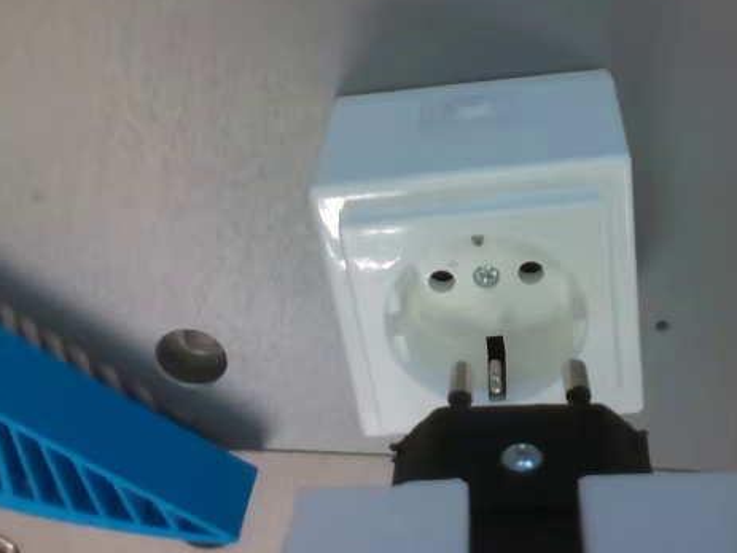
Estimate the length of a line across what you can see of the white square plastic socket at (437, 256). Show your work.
Actual size ≈ 5.9 cm
Edges: (328, 267), (633, 239)
Apparent size = √((633 - 328)² + (267 - 239)²) = 306 px
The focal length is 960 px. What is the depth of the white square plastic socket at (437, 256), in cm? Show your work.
Depth = focal length · actual size / apparent size = 960 · 5.9 / 306 = 18.5 cm
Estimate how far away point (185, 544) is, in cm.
29.1
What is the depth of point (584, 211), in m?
0.180
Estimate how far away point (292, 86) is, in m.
0.216
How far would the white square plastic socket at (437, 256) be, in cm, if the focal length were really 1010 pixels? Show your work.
Depth = focal length · actual size / apparent size = 1010 · 5.9 / 306 = 19.5 cm
